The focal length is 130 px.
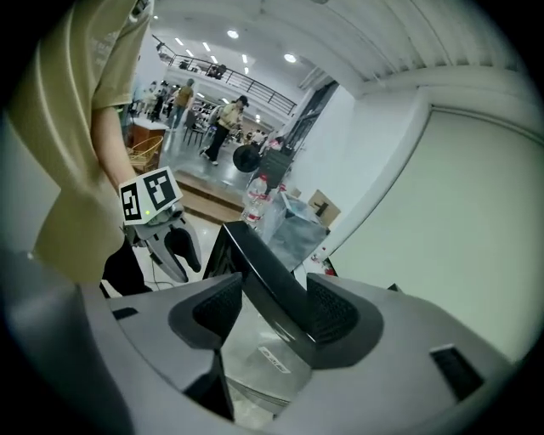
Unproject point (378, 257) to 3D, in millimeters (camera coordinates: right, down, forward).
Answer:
(894, 380, 896)

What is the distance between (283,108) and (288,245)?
6.872m

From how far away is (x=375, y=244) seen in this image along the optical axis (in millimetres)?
967

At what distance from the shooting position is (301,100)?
5.175 metres

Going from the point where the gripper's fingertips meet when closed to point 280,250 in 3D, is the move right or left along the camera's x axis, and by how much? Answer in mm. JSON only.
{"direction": "right", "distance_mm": 72}

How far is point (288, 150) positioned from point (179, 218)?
12.222 feet

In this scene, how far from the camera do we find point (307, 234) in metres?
1.191

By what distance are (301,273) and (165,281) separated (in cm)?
136.5

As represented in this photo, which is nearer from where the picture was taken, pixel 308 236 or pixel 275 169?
pixel 308 236

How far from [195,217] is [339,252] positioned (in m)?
1.821

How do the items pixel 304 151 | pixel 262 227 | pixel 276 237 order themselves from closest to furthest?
pixel 276 237 < pixel 262 227 < pixel 304 151

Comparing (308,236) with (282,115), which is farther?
(282,115)

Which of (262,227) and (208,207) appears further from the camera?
(208,207)

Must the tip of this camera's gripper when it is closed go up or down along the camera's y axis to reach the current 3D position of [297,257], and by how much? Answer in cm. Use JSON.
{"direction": "down", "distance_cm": 43.4}

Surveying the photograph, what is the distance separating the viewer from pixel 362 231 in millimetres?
1135

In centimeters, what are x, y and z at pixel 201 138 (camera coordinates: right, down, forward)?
(-202.2, -206.4, 301.8)

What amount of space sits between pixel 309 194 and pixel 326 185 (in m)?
0.334

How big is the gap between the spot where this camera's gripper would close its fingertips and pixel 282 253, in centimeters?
125.6

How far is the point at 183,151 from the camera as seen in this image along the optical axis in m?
2.552

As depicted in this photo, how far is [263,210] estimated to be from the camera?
5.516 ft

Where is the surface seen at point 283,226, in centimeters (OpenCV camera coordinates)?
(7.8, 11.8, 110.7)

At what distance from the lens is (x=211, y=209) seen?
170.5 centimetres

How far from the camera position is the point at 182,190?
1641 mm

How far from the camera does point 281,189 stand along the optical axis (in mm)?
2027

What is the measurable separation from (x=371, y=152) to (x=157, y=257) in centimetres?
168.6

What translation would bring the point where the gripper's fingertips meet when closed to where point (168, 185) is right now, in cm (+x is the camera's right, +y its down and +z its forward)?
(-16.8, -9.8, 6.9)

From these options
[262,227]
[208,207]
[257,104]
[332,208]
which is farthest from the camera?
[257,104]
